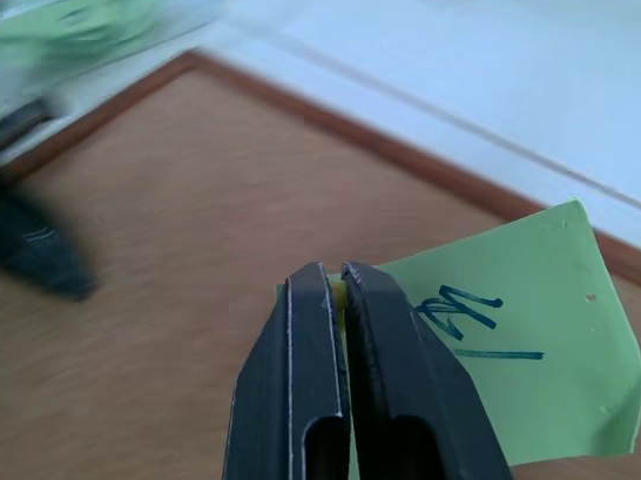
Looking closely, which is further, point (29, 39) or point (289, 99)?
point (29, 39)

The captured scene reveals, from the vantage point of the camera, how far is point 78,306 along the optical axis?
0.209 metres

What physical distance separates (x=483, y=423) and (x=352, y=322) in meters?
0.026

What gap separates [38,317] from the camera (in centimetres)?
20.8

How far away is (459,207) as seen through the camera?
0.227m

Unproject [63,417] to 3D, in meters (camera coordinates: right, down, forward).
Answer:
(-0.104, 0.072, 0.180)

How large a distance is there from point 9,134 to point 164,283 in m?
0.142

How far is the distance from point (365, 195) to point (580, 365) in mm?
147

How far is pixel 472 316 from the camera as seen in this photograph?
0.111m

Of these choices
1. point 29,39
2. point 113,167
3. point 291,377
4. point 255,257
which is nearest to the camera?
point 291,377

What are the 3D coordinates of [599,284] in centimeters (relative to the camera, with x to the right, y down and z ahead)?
(6.4, 1.0, 10.8)

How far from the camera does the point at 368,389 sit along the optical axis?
0.066 m

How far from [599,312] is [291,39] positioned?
32.0 centimetres

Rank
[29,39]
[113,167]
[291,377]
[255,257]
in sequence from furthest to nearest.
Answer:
[29,39]
[113,167]
[255,257]
[291,377]

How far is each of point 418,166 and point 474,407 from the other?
0.195 m

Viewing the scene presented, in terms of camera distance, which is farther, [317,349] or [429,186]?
[429,186]

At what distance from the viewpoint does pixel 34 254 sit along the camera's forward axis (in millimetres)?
208

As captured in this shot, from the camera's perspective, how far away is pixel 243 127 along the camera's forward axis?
27.9 centimetres

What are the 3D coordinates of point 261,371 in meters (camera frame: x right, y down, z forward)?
(-0.009, 0.019, 0.066)

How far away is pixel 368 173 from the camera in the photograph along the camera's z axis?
9.70 inches

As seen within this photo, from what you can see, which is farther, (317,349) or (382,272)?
(382,272)

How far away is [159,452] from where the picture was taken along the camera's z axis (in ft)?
0.555

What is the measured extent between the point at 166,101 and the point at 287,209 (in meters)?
0.135
